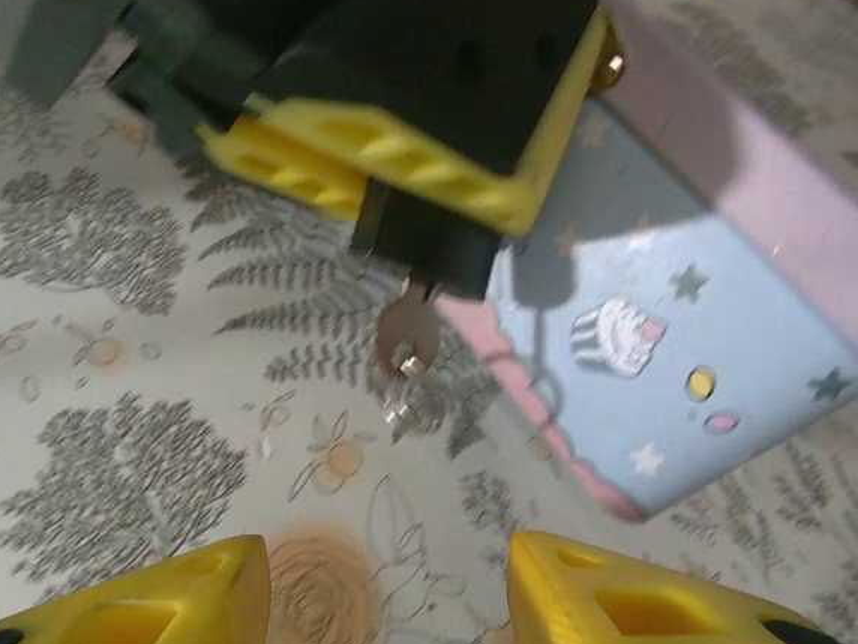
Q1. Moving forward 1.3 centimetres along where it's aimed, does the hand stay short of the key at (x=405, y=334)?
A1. Yes.

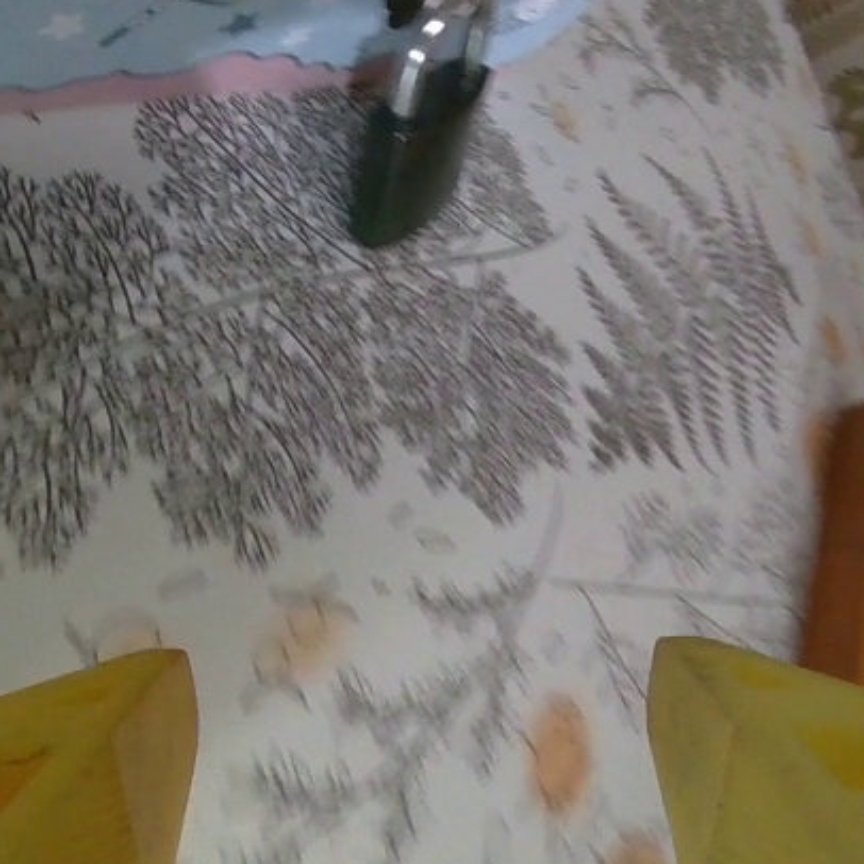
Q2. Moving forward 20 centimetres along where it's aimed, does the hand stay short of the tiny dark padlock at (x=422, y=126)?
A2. No.

